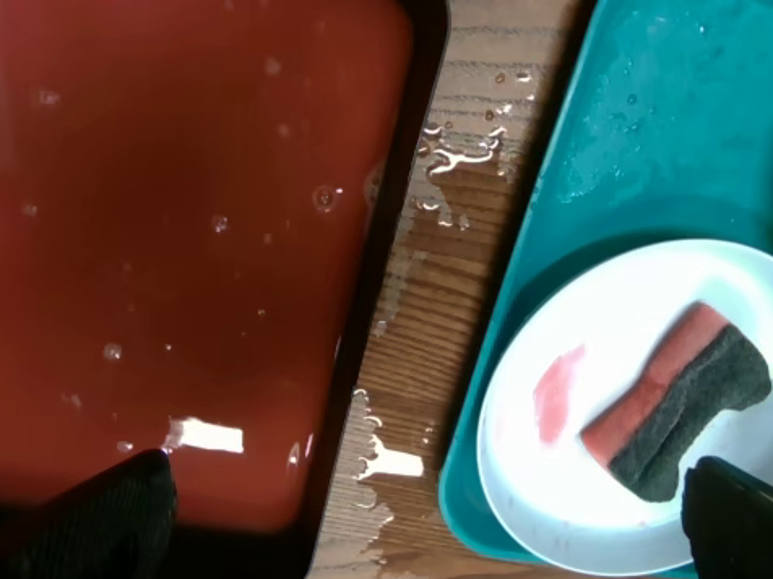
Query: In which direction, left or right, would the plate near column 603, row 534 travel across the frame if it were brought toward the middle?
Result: left
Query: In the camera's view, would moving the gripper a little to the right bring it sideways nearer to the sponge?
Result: yes
